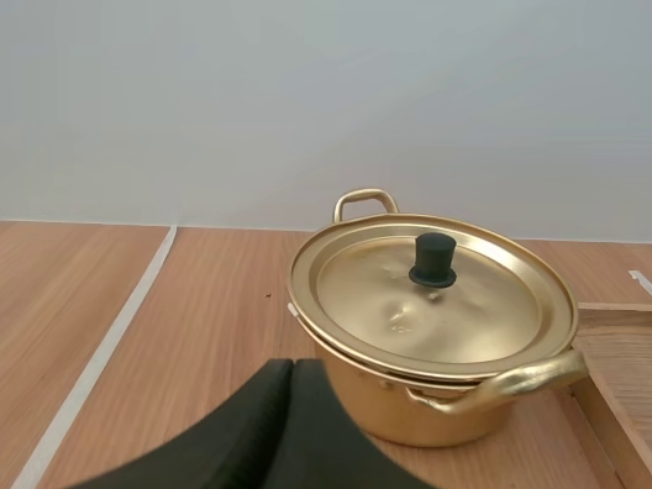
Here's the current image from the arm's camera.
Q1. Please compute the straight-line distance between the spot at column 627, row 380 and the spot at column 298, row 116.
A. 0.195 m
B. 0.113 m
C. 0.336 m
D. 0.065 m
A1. C

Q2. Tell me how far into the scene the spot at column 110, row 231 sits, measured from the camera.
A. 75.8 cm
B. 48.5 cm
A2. B

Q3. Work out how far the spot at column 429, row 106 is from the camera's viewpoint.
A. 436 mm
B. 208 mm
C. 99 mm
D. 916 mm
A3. A

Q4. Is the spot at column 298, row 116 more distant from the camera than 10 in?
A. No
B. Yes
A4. B

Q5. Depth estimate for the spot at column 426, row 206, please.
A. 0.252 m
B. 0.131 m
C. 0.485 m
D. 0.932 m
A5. C

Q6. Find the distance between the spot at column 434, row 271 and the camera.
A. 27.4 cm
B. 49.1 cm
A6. A

